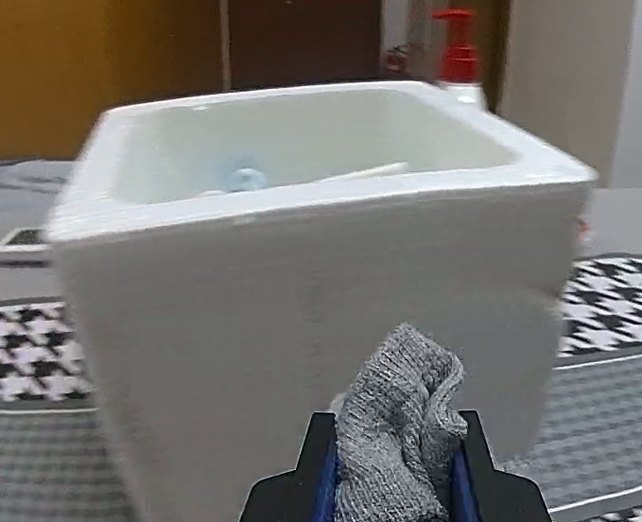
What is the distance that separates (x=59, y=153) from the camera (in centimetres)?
139.3

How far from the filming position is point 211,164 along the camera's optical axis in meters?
0.307

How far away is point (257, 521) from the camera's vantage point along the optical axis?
0.087 meters

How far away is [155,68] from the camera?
1767mm

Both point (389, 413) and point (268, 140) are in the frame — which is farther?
point (268, 140)

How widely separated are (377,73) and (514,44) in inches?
76.55

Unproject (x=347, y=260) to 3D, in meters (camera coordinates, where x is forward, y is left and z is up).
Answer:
(0.171, -0.008, 0.000)

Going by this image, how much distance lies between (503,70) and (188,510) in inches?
87.23

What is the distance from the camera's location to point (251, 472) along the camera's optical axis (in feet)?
0.665

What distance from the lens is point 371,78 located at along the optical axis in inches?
150.97

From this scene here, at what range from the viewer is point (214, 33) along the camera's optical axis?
10.355 feet

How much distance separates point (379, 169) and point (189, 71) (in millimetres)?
2312

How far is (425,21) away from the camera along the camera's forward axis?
315.1 cm

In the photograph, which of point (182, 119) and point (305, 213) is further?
point (182, 119)

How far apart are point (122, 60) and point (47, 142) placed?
0.284m

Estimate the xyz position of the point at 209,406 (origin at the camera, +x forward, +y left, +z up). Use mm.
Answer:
(184, 37, -47)

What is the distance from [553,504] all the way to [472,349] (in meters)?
0.114

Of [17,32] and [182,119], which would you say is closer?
[182,119]

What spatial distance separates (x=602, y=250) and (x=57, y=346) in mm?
452

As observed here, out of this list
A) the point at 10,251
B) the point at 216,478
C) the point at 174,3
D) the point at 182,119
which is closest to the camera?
the point at 216,478

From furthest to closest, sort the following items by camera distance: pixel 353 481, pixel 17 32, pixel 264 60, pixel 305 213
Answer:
pixel 264 60, pixel 17 32, pixel 305 213, pixel 353 481

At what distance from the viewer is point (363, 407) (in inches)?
4.43

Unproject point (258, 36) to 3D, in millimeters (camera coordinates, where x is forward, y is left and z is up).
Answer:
(3651, 439, 1480)
